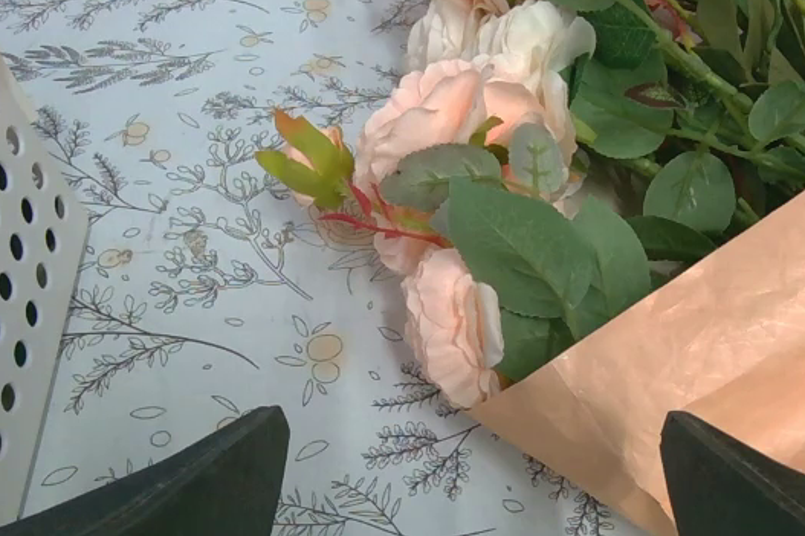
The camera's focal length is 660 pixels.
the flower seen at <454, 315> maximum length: 50 mm
